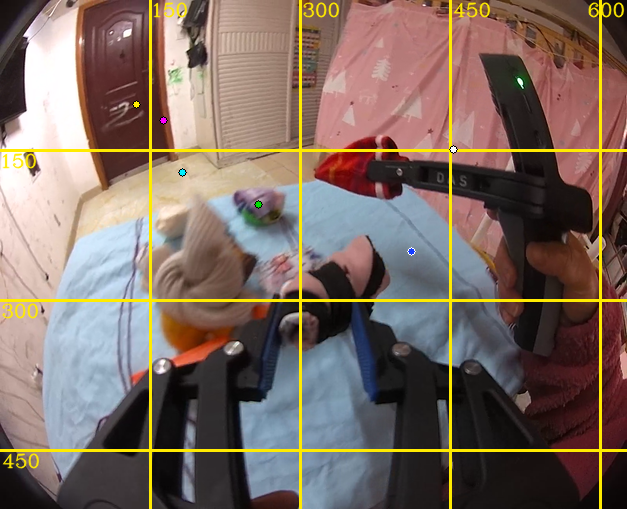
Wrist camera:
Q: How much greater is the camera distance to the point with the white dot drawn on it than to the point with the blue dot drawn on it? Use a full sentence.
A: Taking the point with the blue dot drawn on it as the reference, the point with the white dot drawn on it is farther away by 84.7 centimetres.
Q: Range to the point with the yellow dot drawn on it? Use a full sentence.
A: Measured from the camera, the point with the yellow dot drawn on it is 150.7 centimetres away.
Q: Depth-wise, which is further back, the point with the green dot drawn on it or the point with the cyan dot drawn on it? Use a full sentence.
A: Measured from the camera, the farther of the point with the green dot drawn on it and the point with the cyan dot drawn on it is the point with the cyan dot drawn on it.
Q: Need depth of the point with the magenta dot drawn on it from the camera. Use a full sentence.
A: The point with the magenta dot drawn on it lies at roughly 179.0 centimetres from the camera.
